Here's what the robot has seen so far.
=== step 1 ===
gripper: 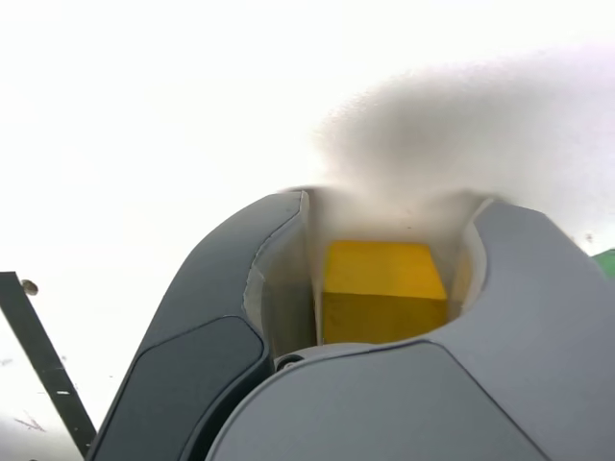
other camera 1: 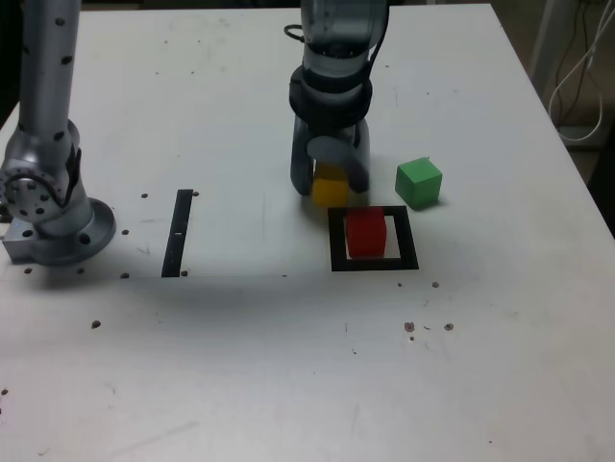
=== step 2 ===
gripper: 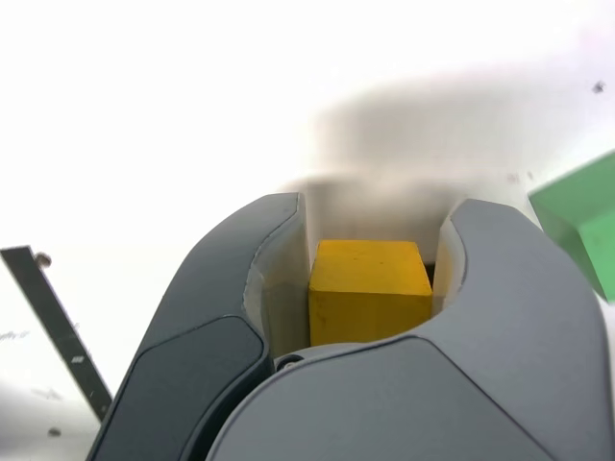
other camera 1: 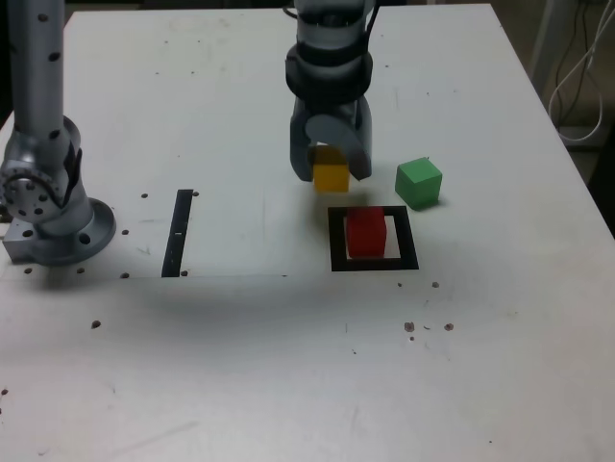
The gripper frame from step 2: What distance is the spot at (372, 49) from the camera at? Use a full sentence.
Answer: The spot at (372, 49) is at a depth of 154 millimeters.
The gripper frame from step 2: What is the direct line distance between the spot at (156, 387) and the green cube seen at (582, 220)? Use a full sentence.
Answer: The real-world distance between the spot at (156, 387) and the green cube seen at (582, 220) is approximately 155 millimeters.
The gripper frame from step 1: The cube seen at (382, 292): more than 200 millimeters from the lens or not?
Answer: Nope.
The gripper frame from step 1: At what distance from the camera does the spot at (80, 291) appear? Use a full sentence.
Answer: The distance between the lens and the spot at (80, 291) is 186 millimeters.
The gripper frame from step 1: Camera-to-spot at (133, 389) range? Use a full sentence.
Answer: In camera coordinates, the spot at (133, 389) has a depth of 64 millimeters.
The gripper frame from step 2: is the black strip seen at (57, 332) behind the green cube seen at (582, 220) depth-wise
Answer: Yep.
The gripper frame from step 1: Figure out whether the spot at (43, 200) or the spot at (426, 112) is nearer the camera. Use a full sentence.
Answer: The nearer to the camera, of the spot at (426, 112) and the spot at (43, 200), is the spot at (426, 112).
